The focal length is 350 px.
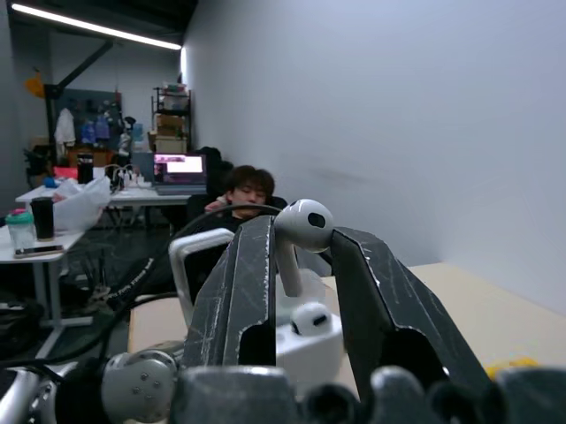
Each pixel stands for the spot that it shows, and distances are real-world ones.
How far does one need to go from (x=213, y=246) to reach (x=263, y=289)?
0.555ft

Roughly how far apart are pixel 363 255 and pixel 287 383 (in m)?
0.04

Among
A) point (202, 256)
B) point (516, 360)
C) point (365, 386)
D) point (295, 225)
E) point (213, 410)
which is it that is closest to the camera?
point (213, 410)

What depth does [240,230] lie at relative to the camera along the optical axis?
85 millimetres

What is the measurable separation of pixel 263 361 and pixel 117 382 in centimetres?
26.3

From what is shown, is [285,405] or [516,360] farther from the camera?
[516,360]

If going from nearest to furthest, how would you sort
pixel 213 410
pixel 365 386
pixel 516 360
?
1. pixel 213 410
2. pixel 365 386
3. pixel 516 360

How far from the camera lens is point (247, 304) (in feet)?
0.20

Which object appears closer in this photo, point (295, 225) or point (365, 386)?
point (365, 386)

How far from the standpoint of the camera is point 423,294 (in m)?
0.07

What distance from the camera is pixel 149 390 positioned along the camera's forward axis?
10.45 inches

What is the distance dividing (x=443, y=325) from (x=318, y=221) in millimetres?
47

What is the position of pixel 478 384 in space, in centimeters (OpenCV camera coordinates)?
(3.2, 2.8, 5.5)

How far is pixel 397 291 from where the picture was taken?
0.215 feet

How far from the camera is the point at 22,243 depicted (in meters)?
1.45

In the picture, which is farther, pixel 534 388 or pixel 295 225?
pixel 295 225

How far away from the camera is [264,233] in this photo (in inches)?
3.27

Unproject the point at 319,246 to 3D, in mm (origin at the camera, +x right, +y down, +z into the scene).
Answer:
(12, 10, 100)

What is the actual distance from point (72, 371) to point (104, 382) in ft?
0.12

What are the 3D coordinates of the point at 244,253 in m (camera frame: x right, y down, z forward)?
(-0.007, 0.009, 0.074)

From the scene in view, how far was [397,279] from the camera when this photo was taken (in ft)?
0.23

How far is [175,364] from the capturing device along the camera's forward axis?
0.885ft
